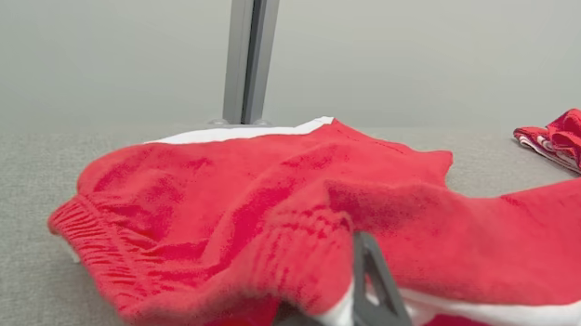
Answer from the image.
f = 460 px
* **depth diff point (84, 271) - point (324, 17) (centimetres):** -48.6
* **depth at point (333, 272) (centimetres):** 7.7
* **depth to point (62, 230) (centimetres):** 20.0
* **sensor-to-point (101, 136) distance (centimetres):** 35.5
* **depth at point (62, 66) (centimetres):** 63.2
